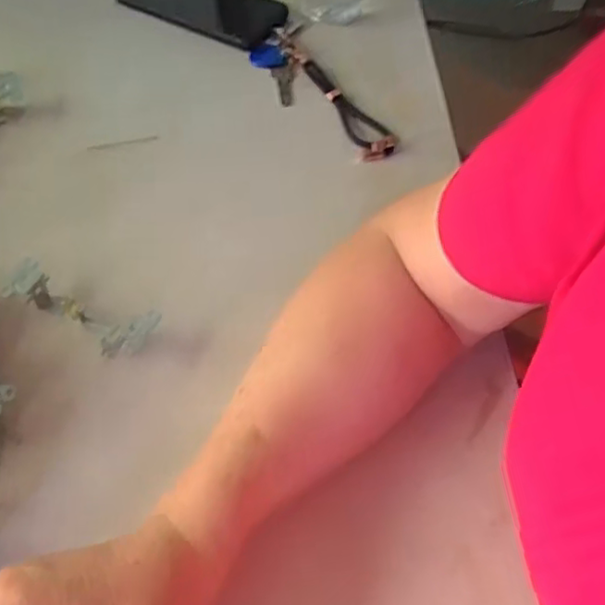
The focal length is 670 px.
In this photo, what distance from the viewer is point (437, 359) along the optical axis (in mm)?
409

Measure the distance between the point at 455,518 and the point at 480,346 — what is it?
0.374ft

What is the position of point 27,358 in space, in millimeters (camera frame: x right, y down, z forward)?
(-177, 36, 431)

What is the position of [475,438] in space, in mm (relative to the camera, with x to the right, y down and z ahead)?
(107, 84, 414)

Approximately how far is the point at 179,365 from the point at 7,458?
0.113 meters

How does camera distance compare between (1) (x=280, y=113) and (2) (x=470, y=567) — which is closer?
(2) (x=470, y=567)

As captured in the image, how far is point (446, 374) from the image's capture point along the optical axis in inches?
16.96

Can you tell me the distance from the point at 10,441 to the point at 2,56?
0.526 metres

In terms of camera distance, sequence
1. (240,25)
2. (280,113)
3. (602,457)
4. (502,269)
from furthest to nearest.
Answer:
(240,25)
(280,113)
(502,269)
(602,457)

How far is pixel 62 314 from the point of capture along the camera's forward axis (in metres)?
0.454

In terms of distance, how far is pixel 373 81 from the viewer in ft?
2.045

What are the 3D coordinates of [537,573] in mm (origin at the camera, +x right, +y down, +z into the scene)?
(102, 117, 287)

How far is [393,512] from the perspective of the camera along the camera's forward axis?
37.9 cm

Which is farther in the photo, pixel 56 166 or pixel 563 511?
pixel 56 166

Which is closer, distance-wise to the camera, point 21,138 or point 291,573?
point 291,573

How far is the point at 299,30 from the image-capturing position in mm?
658

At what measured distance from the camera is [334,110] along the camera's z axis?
1.948 ft

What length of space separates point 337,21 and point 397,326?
416mm

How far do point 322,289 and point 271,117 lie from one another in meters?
0.248

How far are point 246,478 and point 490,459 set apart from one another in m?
0.159

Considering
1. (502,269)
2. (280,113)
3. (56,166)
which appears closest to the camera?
(502,269)

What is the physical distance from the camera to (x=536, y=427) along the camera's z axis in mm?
298

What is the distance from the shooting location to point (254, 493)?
0.338m
